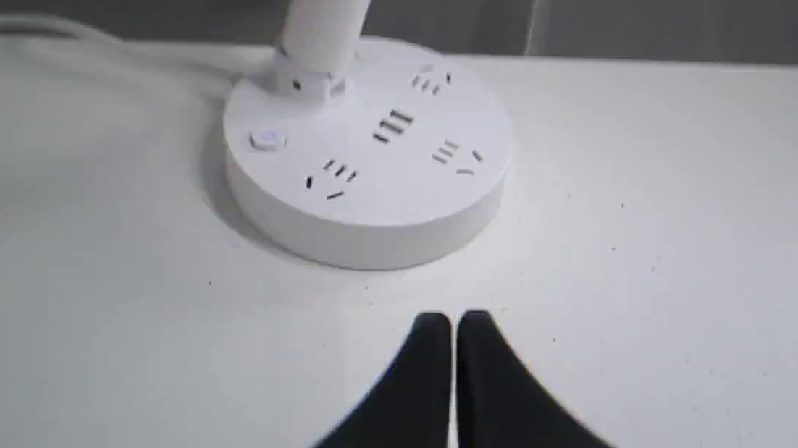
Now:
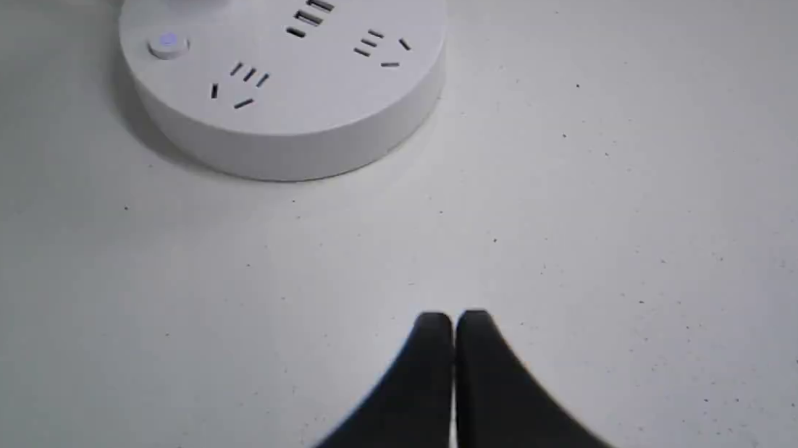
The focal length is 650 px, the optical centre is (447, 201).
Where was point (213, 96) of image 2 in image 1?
[308, 187]
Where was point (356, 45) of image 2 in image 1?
[434, 153]
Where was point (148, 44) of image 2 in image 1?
[250, 137]
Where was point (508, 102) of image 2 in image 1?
[560, 214]
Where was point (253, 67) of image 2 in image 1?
[344, 165]
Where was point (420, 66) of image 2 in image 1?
[491, 175]
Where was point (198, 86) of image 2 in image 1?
[294, 177]
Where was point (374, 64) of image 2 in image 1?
[450, 170]
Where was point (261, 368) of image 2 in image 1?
hidden
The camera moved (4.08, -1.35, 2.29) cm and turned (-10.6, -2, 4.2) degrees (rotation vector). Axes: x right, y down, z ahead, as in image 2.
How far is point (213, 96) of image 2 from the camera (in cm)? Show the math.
Match in image 1: (308, 187)
Lens distortion: small
With the camera's turn undone = (308, 187) rotated by (10.6, 2, -4.2) degrees = (324, 75)
Shift in x = 324 - 213 = 111 px
Pixels from centre = 324 - 447 = -123 px
Depth = (focal length * move right - pixels from centre * move ahead) / shift = (650 * 4.08 - (-123) * 2.29) / 111 = (2652 - (-281.67)) / 111 = 2933.67 / 111 = 26.4 cm
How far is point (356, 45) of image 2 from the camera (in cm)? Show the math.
Match in image 1: (434, 153)
Lens distortion: small
With the camera's turn undone = (434, 153) rotated by (10.6, 2, -4.2) degrees = (449, 29)
Shift in x = 449 - 356 = 93 px
Pixels from centre = 449 - 447 = 2 px
Depth = (focal length * move right - pixels from centre * move ahead) / shift = (650 * 4.08 - 2 * 2.29) / 93 = (2652 - 4.58) / 93 = 2647.42 / 93 = 28.5 cm
